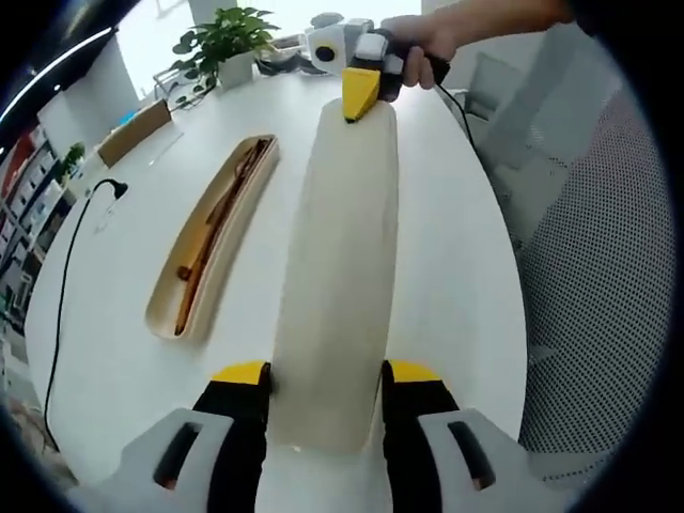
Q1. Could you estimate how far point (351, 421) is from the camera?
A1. Approx. 8.7 cm.

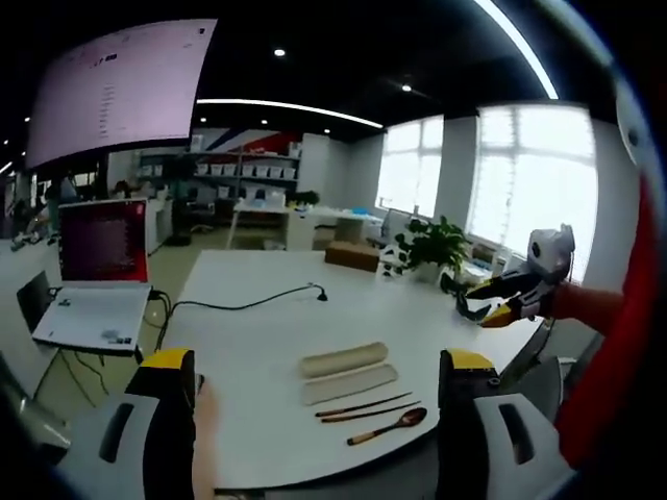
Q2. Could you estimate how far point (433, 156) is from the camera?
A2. Approx. 313.4 cm.

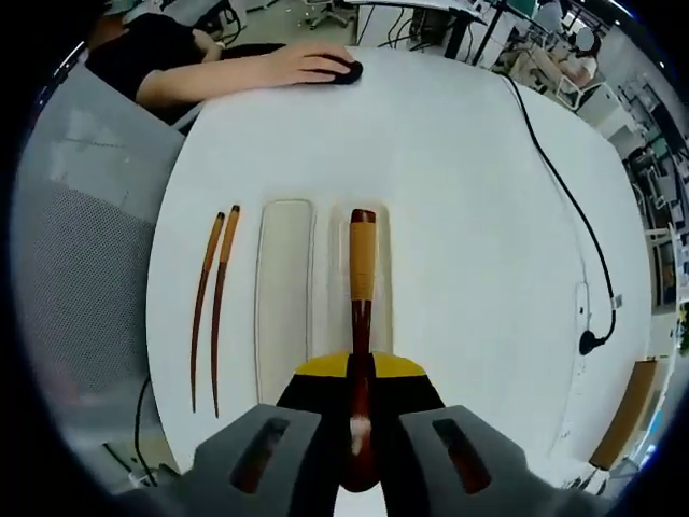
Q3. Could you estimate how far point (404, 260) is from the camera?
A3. Approx. 20.8 cm.

